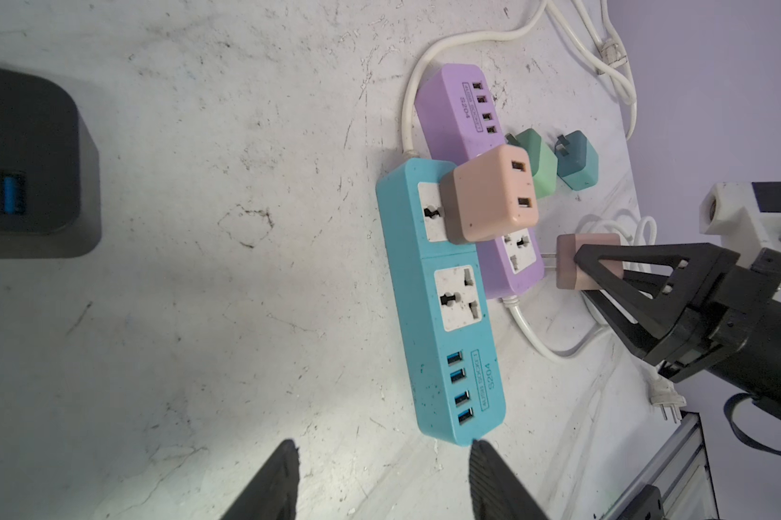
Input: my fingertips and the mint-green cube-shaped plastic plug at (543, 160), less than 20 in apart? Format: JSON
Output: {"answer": true}
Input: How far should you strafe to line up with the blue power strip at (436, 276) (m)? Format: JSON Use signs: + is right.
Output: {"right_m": 0.029}
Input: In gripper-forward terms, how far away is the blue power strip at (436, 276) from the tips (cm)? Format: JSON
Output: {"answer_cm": 10.4}
